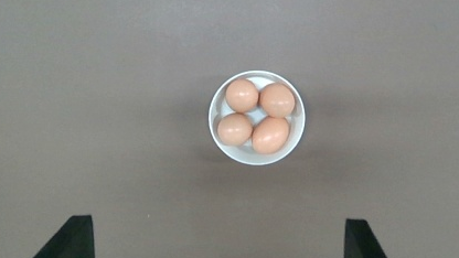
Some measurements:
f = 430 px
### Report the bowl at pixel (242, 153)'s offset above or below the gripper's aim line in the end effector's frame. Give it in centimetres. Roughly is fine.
9 centimetres down

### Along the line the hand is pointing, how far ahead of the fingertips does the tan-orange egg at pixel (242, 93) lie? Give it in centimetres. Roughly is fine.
about 36 centimetres

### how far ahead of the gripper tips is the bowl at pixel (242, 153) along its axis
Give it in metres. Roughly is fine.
about 0.37 metres

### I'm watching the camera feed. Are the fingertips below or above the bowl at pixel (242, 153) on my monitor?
below

